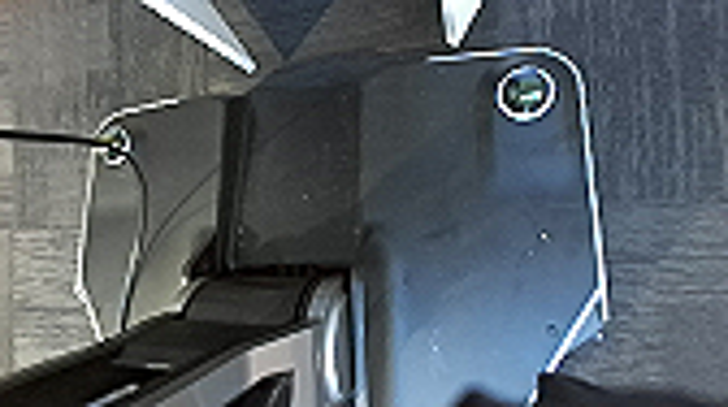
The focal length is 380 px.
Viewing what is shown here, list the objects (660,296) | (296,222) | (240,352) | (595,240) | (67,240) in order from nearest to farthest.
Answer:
(240,352) < (595,240) < (296,222) < (660,296) < (67,240)

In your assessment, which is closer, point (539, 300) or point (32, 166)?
point (539, 300)

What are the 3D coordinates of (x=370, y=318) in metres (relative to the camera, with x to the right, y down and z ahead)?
(0.018, 0.121, 0.411)

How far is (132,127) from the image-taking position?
0.552 metres

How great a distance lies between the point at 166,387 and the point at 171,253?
0.329 meters

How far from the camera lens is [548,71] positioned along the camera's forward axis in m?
0.390

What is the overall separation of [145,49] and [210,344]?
2.737ft

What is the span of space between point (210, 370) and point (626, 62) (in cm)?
73.7

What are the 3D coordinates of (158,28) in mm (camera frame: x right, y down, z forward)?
(-450, -411, 862)

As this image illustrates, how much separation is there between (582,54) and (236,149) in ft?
1.918

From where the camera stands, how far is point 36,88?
96.3 cm

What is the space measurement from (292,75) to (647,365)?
2.633 ft

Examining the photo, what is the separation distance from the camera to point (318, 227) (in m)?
0.474

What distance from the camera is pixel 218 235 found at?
48.8cm

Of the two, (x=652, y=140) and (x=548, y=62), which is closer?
(x=548, y=62)

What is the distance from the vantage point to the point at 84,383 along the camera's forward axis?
242 mm

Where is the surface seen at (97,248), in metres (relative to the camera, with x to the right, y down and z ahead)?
(-0.369, 0.061, 0.540)

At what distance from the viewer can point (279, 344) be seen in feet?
0.936

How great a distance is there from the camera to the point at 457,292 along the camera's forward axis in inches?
15.38

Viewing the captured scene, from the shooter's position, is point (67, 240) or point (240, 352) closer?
point (240, 352)

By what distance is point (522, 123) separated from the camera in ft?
1.294

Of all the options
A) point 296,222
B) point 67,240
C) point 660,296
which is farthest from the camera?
point 67,240

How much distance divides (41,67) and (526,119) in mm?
1164
